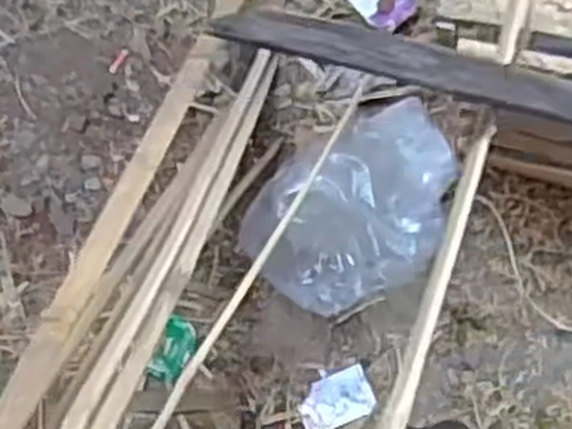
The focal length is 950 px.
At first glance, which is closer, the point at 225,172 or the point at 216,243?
the point at 225,172

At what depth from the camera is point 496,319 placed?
3.605 ft

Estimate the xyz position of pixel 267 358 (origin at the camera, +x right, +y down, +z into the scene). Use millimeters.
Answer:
(-22, 175, 1143)

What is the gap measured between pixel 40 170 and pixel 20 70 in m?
0.138

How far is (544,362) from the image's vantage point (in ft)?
3.545

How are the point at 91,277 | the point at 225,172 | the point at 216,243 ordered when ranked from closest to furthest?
1. the point at 91,277
2. the point at 225,172
3. the point at 216,243

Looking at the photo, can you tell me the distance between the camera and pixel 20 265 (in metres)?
1.221

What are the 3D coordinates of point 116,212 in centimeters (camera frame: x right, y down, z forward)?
(-13.7, -0.1, 78.2)

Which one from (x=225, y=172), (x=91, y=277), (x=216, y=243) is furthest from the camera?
(x=216, y=243)

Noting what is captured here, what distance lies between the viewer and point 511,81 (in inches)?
15.60

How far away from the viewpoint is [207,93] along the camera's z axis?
119.4cm

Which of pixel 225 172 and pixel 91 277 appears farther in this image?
pixel 225 172

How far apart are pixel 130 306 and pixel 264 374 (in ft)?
1.226

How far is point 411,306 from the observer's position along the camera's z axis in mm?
1099

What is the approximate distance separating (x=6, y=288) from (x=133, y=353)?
526mm

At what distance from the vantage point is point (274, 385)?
1139 millimetres

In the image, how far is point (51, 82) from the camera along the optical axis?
4.149 ft

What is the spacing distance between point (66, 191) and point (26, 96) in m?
0.139

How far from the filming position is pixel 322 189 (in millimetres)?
1044

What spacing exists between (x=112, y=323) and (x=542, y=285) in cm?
54.2

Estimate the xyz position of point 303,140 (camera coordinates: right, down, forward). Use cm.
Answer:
(2.2, -8.9, 116.4)

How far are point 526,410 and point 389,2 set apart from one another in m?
0.518
